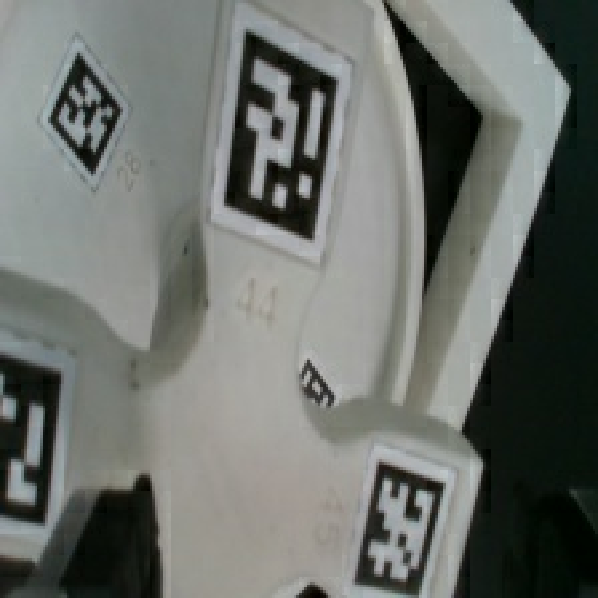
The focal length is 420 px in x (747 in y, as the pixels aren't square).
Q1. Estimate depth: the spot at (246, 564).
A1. It's about 9.9 cm away.

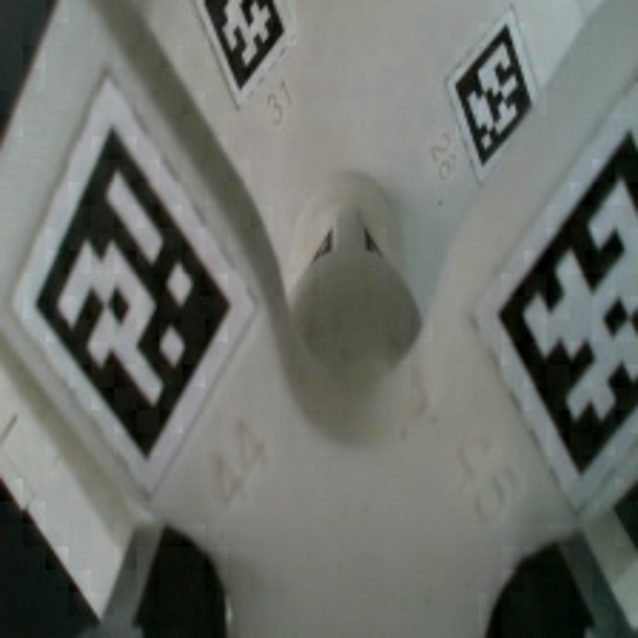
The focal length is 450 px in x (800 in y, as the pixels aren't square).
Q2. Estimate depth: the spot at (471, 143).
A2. It's about 15.3 cm away.

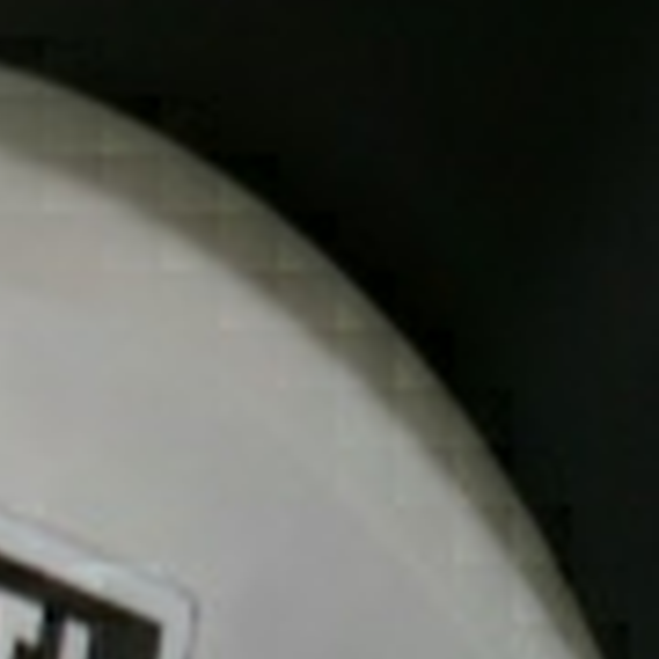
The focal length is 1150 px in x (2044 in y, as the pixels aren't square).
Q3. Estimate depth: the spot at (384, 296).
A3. It's about 12.3 cm away.

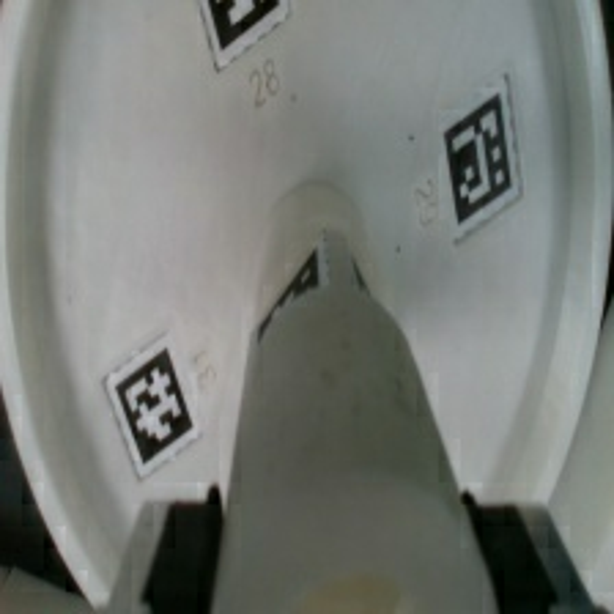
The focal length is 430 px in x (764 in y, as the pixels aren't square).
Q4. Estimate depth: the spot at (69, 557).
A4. It's about 15.3 cm away.

